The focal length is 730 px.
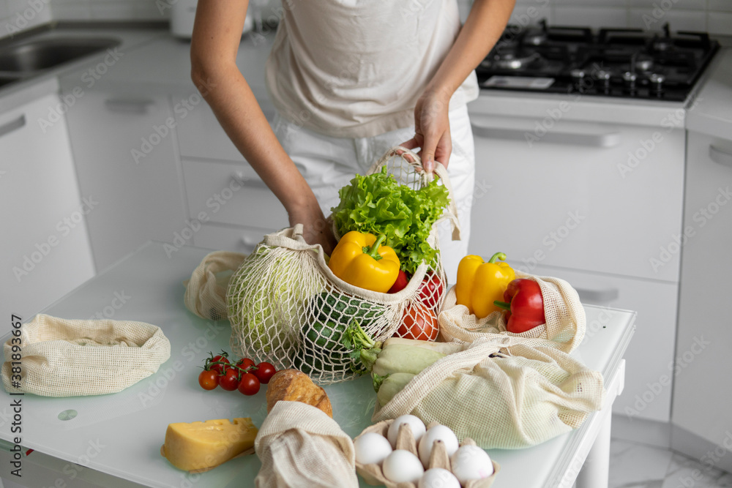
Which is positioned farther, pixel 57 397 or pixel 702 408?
pixel 702 408

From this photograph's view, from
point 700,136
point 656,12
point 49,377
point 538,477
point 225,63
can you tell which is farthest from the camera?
point 656,12

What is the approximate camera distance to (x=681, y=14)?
1.95 meters

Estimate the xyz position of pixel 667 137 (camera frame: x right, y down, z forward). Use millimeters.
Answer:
(656, -232, 1576)

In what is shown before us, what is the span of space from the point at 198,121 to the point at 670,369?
1384 millimetres

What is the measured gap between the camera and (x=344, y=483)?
26.0 inches

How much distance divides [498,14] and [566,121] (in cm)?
44

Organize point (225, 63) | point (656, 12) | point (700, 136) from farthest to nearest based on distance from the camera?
point (656, 12), point (700, 136), point (225, 63)

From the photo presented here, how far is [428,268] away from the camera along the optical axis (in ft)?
3.12

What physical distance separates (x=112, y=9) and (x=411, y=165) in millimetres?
1909

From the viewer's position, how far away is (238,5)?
102cm

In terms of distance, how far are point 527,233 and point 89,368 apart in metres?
1.20

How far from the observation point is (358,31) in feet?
3.96

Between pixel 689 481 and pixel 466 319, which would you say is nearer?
pixel 466 319

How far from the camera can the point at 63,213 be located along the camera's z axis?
2.25 metres

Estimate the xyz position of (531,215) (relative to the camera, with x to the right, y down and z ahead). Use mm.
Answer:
(406, -70, 1783)

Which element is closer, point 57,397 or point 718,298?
point 57,397

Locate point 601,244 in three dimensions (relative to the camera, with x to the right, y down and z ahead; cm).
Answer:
(56, 0, 173)

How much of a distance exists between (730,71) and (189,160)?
4.70 ft

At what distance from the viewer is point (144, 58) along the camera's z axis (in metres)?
2.20

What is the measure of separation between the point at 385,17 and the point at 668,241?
34.5 inches

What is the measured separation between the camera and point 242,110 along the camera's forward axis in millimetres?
1055

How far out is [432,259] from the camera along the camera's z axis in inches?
37.7
